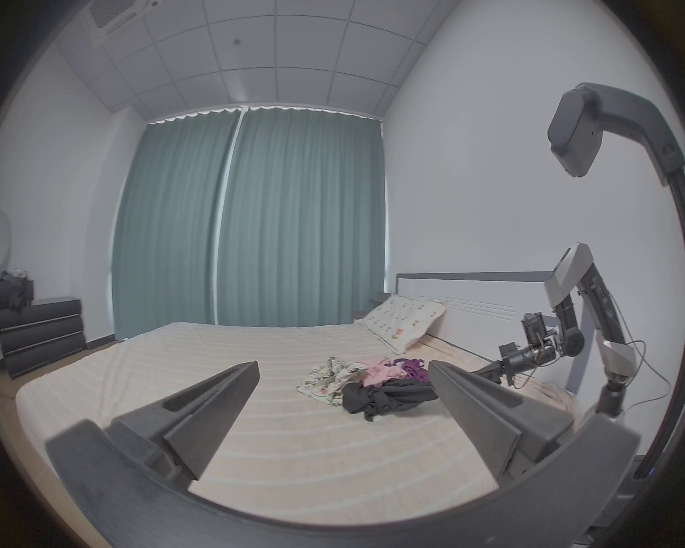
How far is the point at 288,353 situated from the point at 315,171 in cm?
181.0

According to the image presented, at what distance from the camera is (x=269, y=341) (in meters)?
1.11

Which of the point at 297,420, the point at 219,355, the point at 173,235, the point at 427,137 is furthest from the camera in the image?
the point at 173,235

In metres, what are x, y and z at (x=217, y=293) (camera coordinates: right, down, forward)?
(-1.244, 0.191, 1.641)

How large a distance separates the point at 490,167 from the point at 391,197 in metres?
1.21

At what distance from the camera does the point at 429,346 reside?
1022 millimetres

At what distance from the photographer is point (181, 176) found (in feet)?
5.02

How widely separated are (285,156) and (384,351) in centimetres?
209.7

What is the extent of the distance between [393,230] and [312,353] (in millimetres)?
1427

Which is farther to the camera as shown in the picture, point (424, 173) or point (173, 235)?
point (173, 235)

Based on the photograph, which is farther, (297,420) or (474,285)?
(474,285)

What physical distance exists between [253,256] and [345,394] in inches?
63.00

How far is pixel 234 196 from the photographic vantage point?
5.519ft

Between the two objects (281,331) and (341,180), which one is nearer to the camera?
(281,331)

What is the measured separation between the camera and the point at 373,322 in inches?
55.35

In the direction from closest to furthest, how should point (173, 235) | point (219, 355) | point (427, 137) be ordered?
point (219, 355), point (427, 137), point (173, 235)

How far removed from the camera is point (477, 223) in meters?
0.84

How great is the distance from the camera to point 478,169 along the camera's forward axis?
794 millimetres

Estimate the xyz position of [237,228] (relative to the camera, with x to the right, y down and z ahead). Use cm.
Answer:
(-105.3, -46.4, 169.4)

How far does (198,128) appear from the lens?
1546 millimetres

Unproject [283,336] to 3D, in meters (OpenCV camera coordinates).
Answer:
(-0.412, 0.444, 1.242)

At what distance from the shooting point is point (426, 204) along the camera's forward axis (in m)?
1.30

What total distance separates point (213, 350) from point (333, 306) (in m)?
1.22
